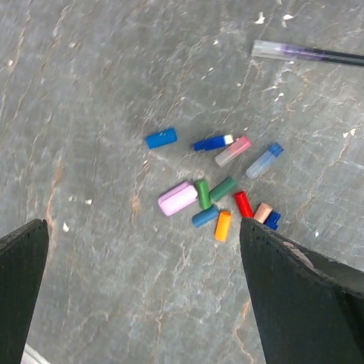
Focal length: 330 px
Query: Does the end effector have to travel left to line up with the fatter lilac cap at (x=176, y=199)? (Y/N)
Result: N
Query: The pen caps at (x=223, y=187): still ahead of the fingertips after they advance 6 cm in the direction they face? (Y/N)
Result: Y
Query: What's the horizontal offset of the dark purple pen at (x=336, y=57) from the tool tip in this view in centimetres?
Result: 18.3 cm right
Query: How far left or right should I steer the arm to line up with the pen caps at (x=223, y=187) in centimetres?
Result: 8.4 cm right
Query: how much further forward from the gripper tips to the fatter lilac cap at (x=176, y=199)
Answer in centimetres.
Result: ~13.0 cm
